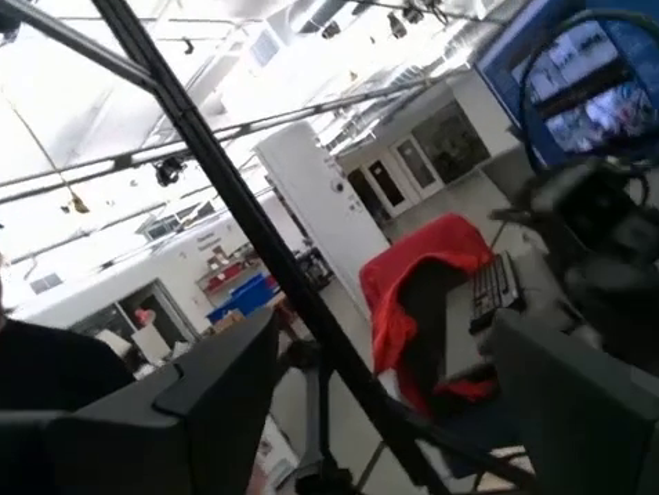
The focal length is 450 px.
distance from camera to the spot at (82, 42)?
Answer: I'd estimate 22.1 inches.
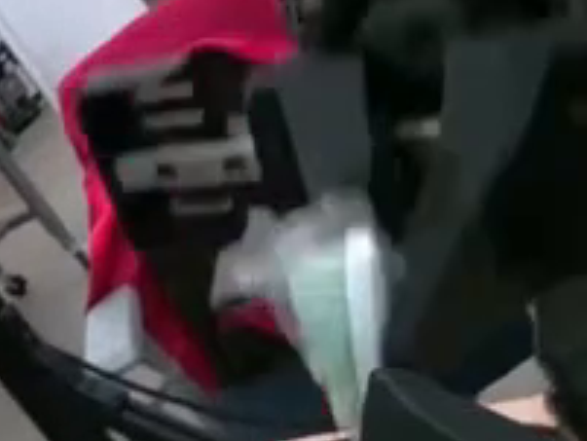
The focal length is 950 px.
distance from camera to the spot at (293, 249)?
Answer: I'd estimate 7.5 inches.
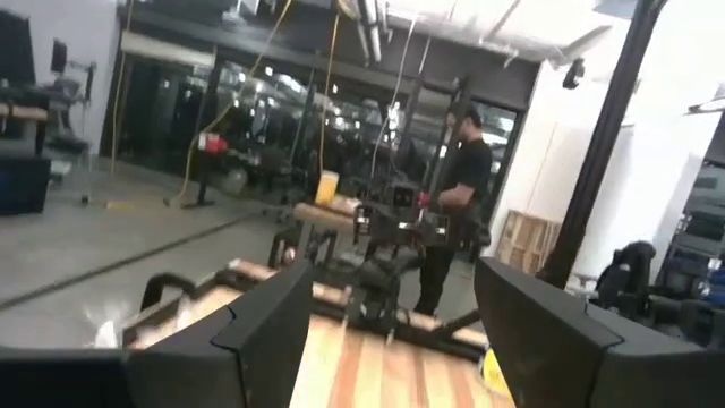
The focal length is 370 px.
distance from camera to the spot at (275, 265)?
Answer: I'd estimate 110.0 inches.
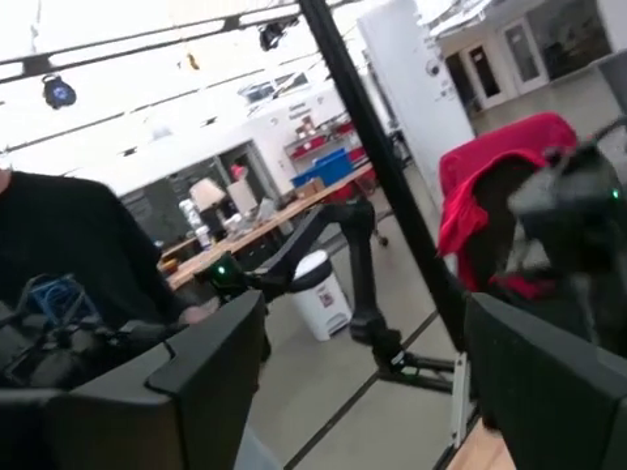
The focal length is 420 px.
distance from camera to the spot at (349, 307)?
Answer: I'd estimate 130.6 inches.
